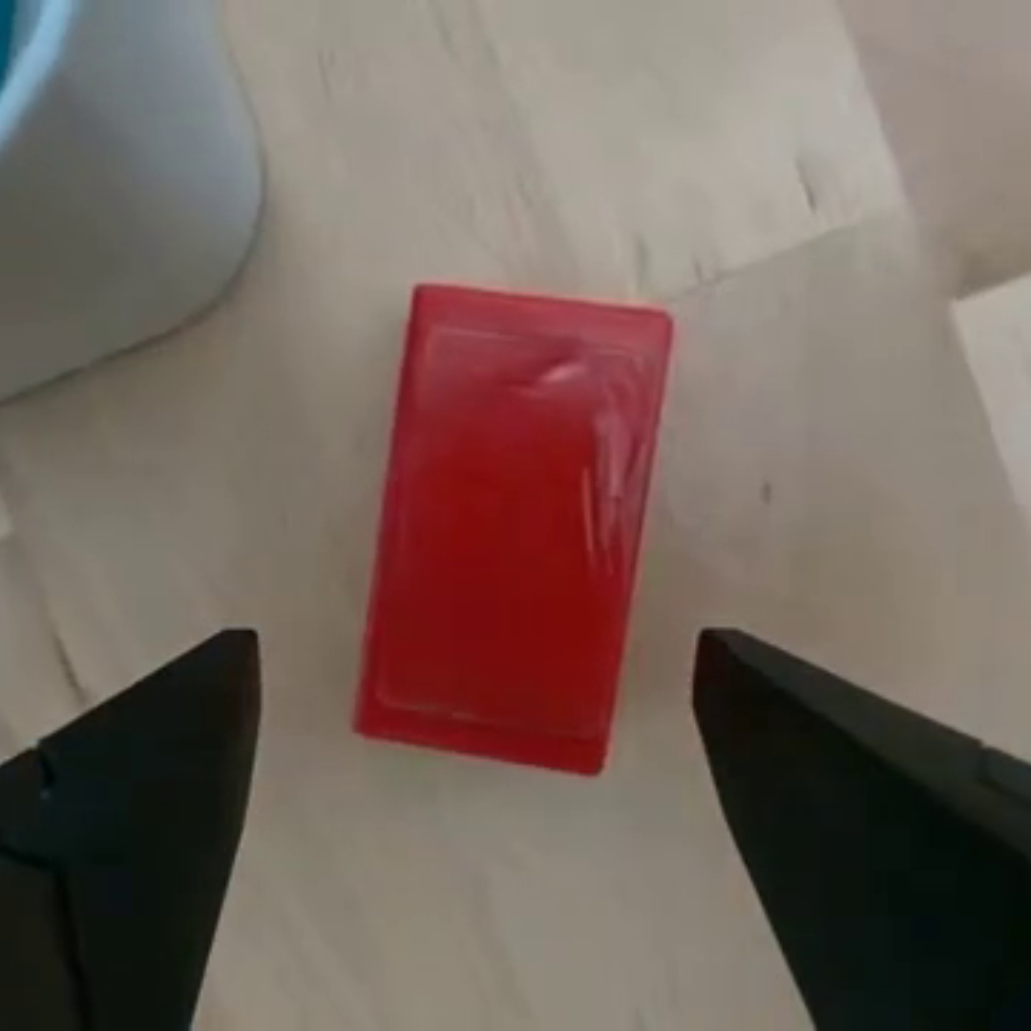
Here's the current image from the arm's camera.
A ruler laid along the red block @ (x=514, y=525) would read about 5.8 centimetres.
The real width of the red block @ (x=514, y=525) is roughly 3.2 centimetres.
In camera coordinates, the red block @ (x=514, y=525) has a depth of 11.5 centimetres.
